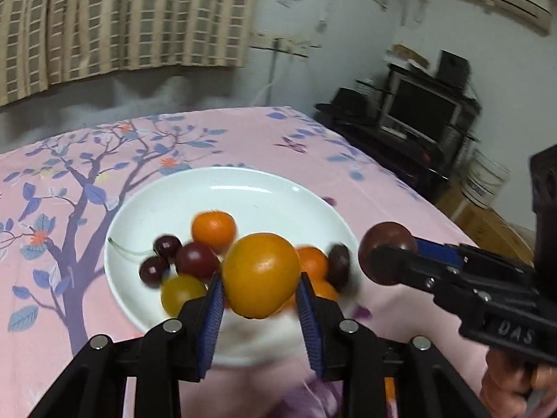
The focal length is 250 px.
Who is nearer to the camera, the orange fruit at x=262, y=269 or the white plate? Answer in a sentence.
=> Comparing the orange fruit at x=262, y=269 and the white plate, the smaller distance from the camera belongs to the orange fruit.
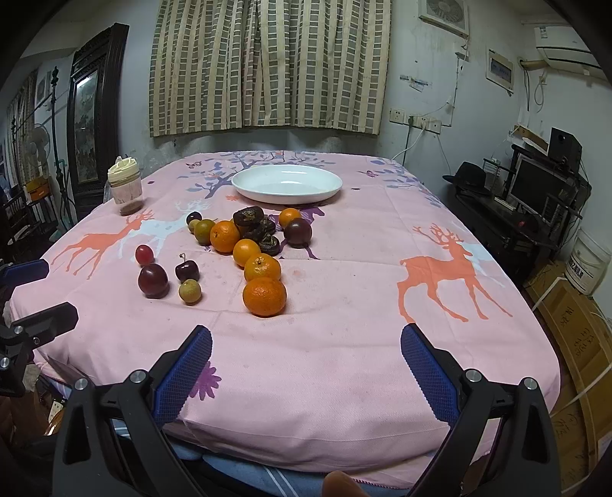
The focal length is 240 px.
Who is nearer to the camera, the white oval dish or the large orange mandarin at x=264, y=296? Answer in a sentence.
=> Comparing the white oval dish and the large orange mandarin at x=264, y=296, the smaller distance from the camera belongs to the large orange mandarin.
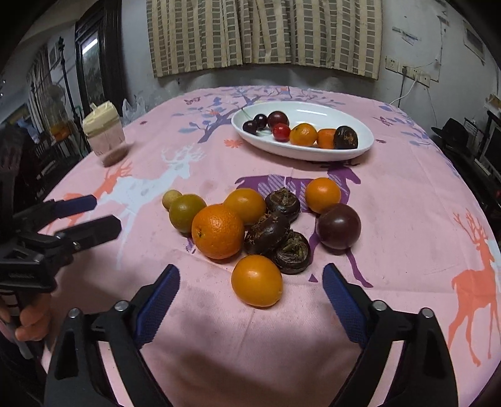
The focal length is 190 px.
Who is nearer to the camera, the white plate or the matt pink cloth? Answer in a sentence.
=> Comparing the white plate and the matt pink cloth, the smaller distance from the camera belongs to the matt pink cloth.
